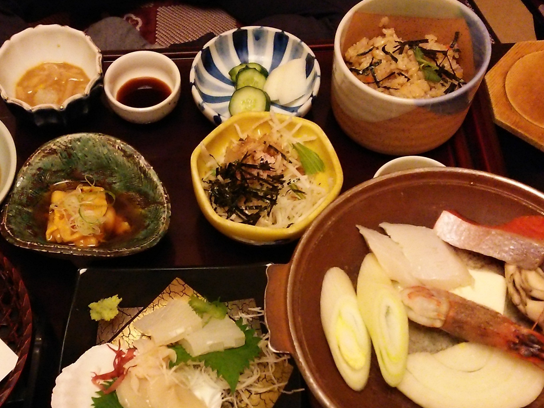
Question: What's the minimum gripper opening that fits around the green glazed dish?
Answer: Roughly 11.7 cm

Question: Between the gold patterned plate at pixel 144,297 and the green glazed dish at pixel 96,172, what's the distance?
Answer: Roughly 11.5 cm

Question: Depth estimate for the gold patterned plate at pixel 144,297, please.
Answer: Roughly 43.3 cm

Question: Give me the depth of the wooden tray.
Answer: Roughly 45.1 cm

